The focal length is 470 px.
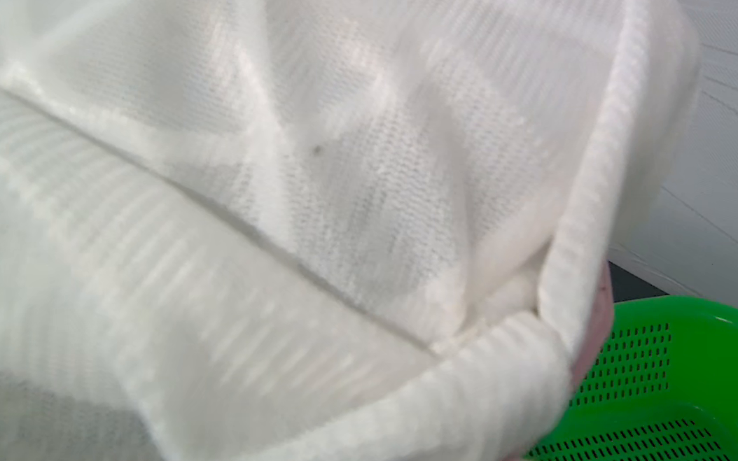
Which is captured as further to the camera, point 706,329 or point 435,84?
point 706,329

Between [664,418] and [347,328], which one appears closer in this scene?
[347,328]

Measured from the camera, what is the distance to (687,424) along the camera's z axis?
45.1 cm

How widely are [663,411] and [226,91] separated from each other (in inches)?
20.03

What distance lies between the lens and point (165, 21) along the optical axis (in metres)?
0.067

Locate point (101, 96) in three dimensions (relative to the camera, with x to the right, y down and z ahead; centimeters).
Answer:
(-3.9, -1.8, 6.7)

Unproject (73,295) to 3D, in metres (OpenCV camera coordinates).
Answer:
(-0.039, 0.008, 0.065)

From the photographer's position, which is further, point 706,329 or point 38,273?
point 706,329

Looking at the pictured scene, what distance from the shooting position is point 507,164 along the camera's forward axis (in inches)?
2.85

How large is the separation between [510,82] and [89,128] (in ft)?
0.208

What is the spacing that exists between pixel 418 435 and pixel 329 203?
3.2 cm

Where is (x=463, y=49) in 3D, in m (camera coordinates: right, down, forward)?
(0.015, -0.027, 0.073)

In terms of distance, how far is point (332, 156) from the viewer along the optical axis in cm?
7.0

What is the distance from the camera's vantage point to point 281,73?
7.0 centimetres

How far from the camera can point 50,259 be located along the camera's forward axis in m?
0.065

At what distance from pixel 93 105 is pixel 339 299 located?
0.045 meters

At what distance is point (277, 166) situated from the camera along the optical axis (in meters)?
0.070

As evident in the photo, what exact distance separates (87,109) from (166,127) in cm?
1.1

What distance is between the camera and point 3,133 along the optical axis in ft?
0.217

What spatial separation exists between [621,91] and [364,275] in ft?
0.160

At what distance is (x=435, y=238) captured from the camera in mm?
71
